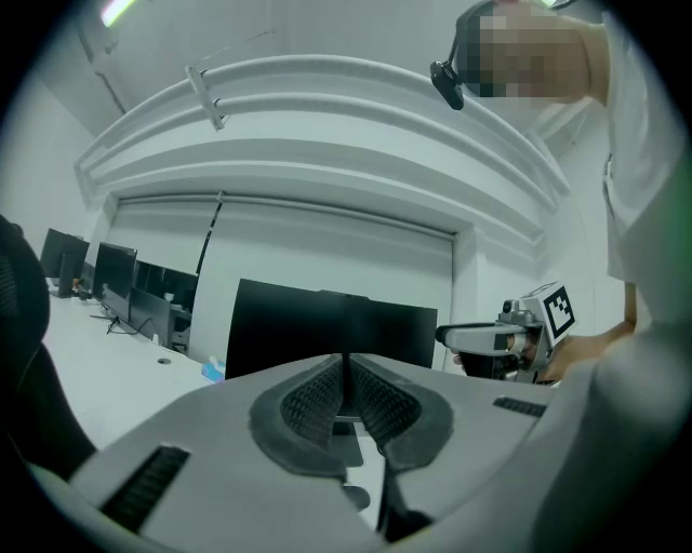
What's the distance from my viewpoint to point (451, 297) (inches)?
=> 38.9
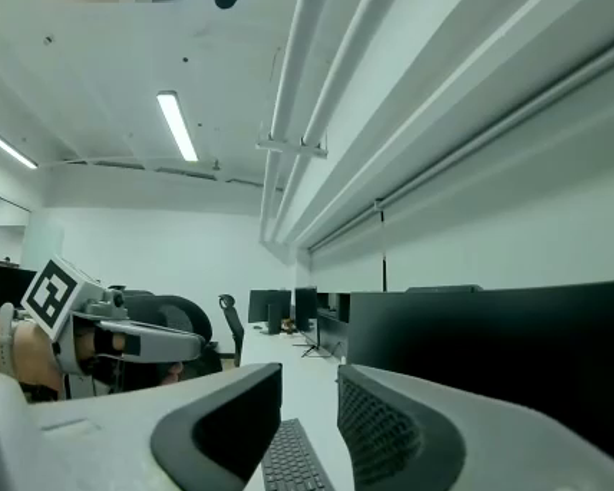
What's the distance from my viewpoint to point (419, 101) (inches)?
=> 30.0
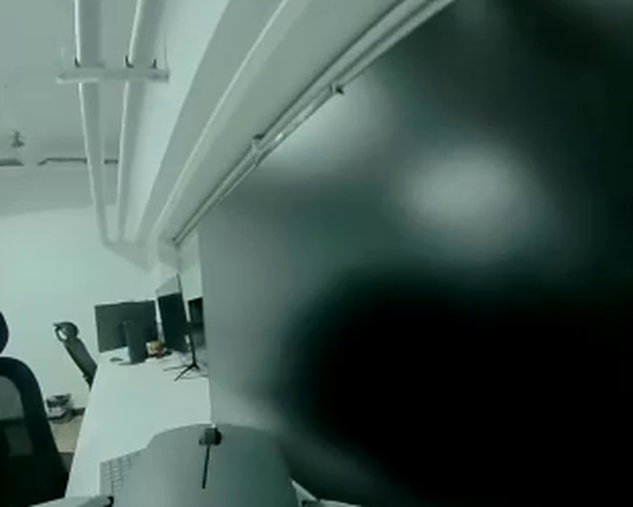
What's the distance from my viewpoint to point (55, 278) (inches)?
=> 99.6
